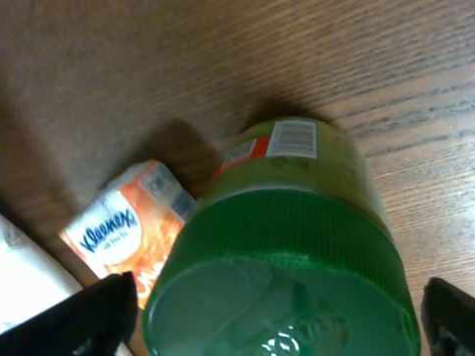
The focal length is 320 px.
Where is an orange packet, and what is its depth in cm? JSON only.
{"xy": [122, 233], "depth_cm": 14.2}
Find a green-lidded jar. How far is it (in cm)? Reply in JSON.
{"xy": [282, 285], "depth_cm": 6.5}
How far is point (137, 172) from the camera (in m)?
0.14
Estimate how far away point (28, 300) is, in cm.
16.8
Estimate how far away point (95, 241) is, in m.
0.14
